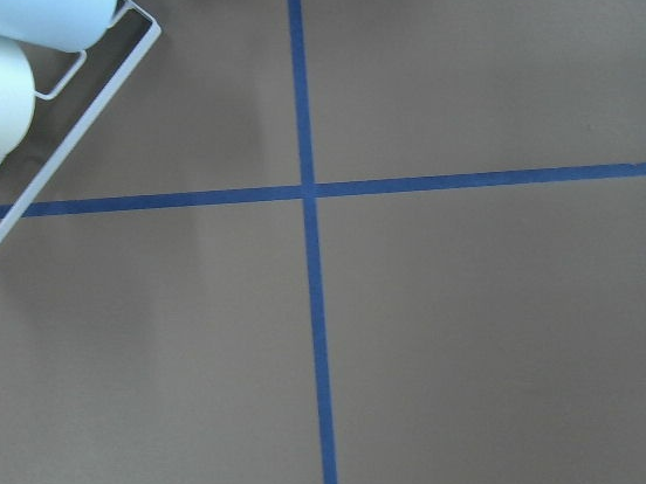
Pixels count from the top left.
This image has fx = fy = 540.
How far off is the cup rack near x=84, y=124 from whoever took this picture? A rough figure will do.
15 inches
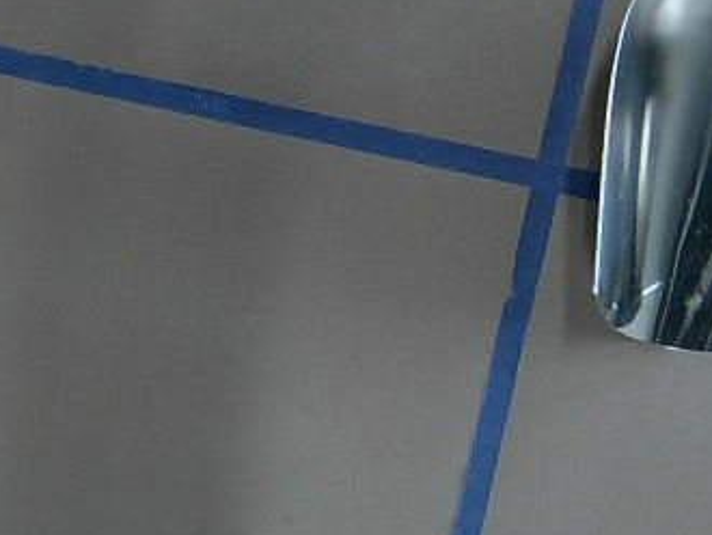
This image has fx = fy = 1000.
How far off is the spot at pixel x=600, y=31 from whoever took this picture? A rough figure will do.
14 inches
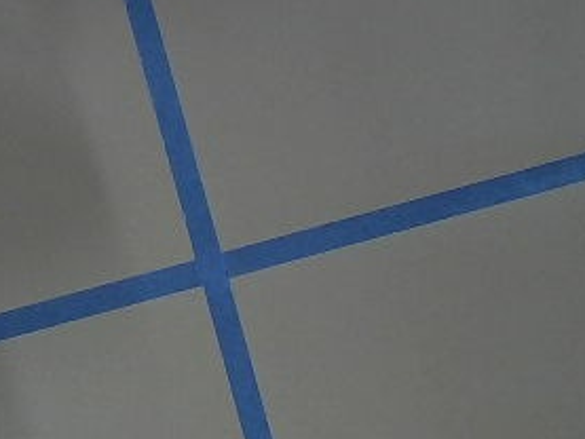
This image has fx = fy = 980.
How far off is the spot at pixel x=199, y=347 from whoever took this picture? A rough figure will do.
14 inches
